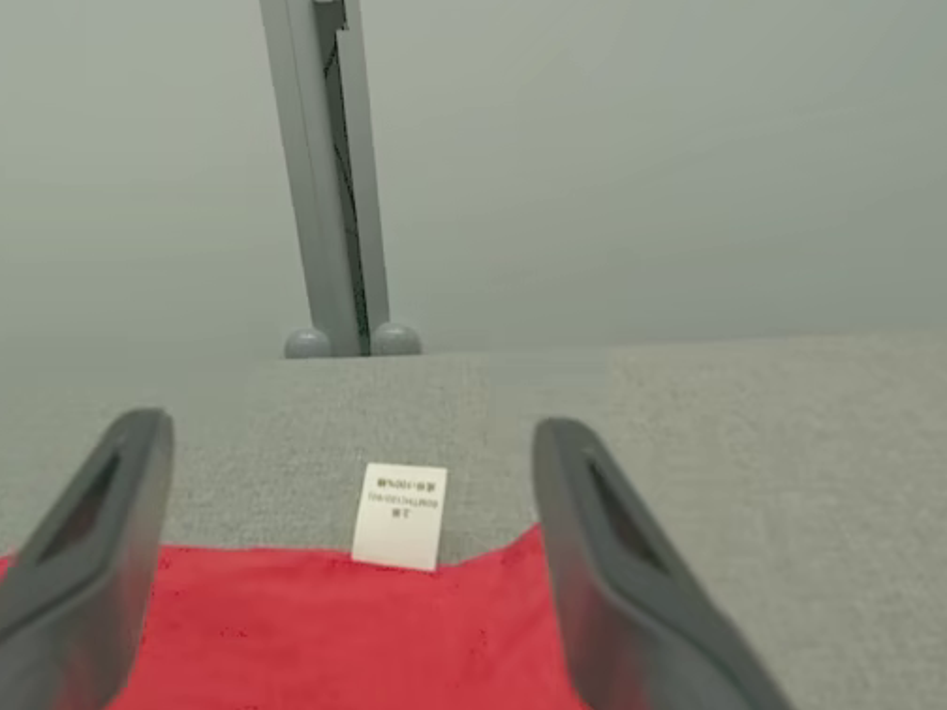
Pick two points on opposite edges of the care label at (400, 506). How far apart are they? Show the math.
Actual size ≈ 3.0 cm
Opposite edges: (393, 567), (405, 466)
Apparent size = √((405 - 393)² + (567 - 466)²) = 102 px
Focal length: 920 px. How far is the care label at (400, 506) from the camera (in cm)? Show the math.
Depth = focal length · actual size / apparent size = 920 · 3.0 / 102 = 27.1 cm
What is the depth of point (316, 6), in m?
0.63
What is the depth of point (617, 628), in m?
0.08
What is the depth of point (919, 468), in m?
0.31
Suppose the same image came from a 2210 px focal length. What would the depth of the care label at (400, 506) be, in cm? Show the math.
Depth = focal length · actual size / apparent size = 2210 · 3.0 / 102 = 65.0 cm
